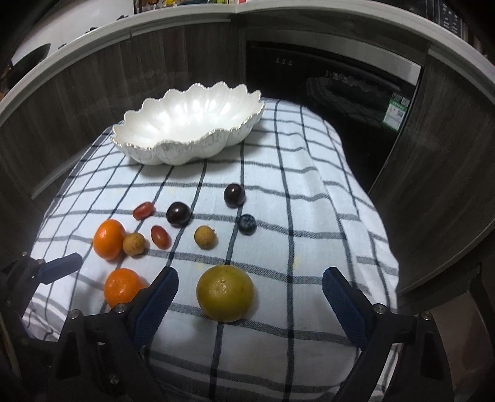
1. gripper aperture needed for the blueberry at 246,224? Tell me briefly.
20 millimetres or so.
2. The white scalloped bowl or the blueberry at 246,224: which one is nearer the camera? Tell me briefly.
Looks like the blueberry.
